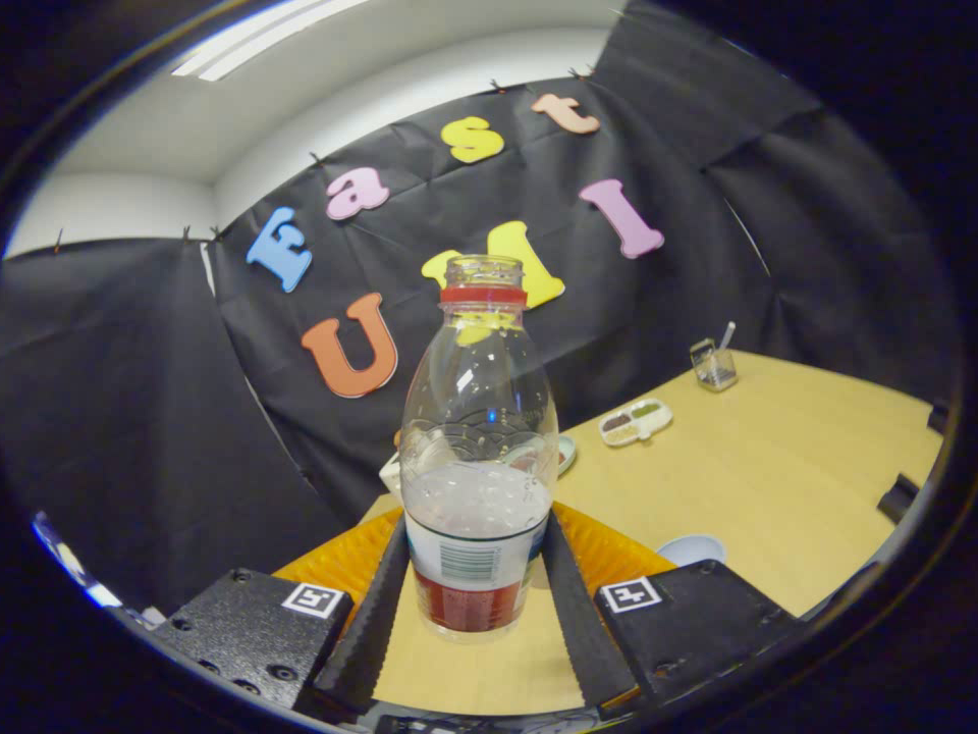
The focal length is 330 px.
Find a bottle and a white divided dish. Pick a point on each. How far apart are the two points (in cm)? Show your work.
Bottle: pixel (477, 452), depth ≈ 10.0 cm
White divided dish: pixel (649, 414), depth ≈ 67.0 cm
Difference across the image ≈ 41.7 cm
Depth difference = 67.0 - 10.0 = 57.0 cm
Distance = √(difference across the image² + depth difference²) = √(41.7² + 57.0²) = 70.6 cm
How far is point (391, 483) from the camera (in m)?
0.647
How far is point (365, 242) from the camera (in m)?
0.951
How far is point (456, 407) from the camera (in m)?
0.103
